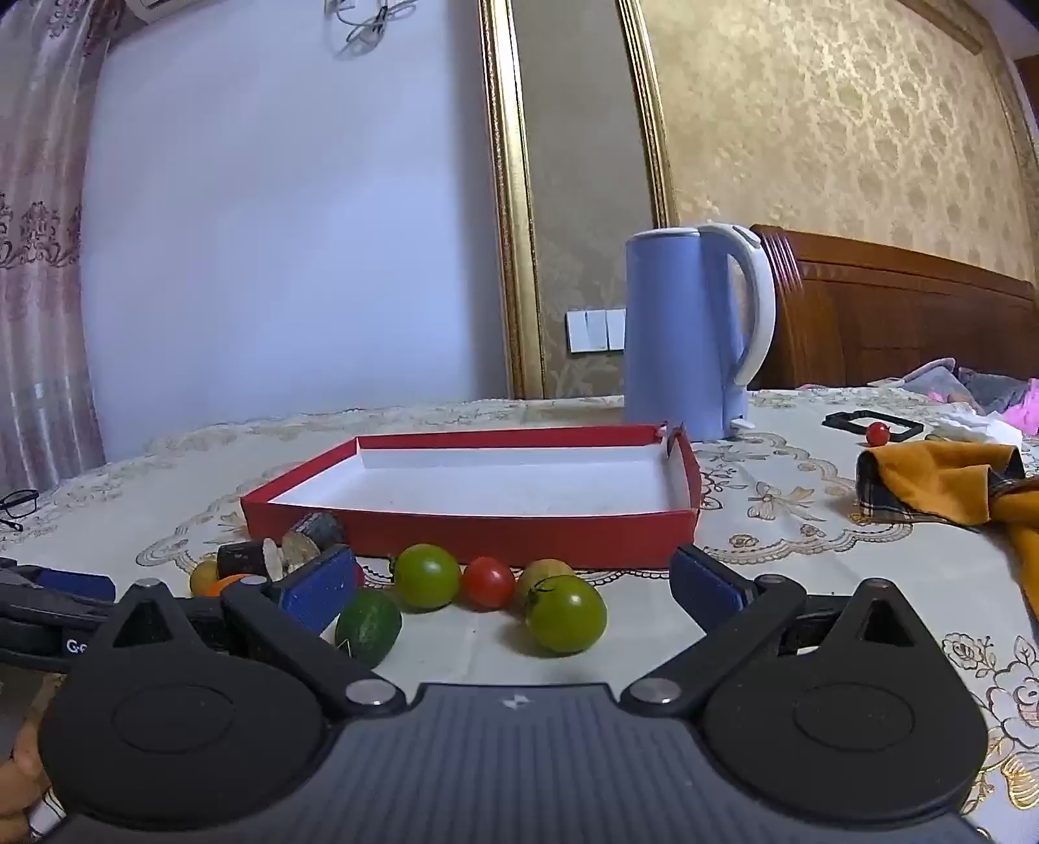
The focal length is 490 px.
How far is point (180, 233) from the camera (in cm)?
98.0
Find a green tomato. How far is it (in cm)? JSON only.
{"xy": [564, 608], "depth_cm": 19.2}
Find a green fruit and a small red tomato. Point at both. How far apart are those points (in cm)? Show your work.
Green fruit: pixel (427, 575), depth ≈ 23.3 cm
Small red tomato: pixel (488, 584), depth ≈ 23.4 cm
Difference across the image ≈ 3.1 cm
Depth difference = 23.4 - 23.3 = 0.1 cm
Total distance = √(difference across the image² + depth difference²) = √(3.1² + 0.1²) = 3.1 cm
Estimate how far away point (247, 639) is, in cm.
7.2
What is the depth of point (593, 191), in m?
0.98
